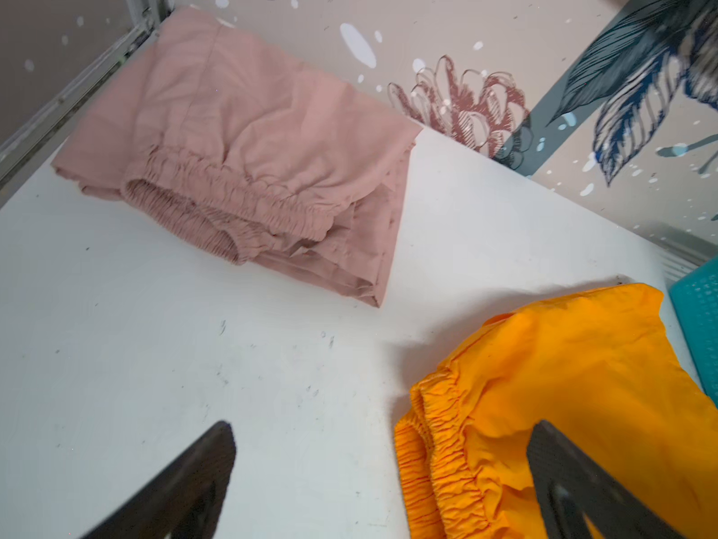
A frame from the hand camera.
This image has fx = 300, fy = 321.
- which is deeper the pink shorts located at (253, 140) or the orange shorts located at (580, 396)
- the orange shorts
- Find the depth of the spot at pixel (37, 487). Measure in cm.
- 21 cm
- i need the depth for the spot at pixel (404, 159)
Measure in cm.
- 42 cm
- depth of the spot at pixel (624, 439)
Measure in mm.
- 364 mm
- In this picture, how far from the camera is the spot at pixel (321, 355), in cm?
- 30 cm
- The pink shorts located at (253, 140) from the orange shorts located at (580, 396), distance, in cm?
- 47 cm
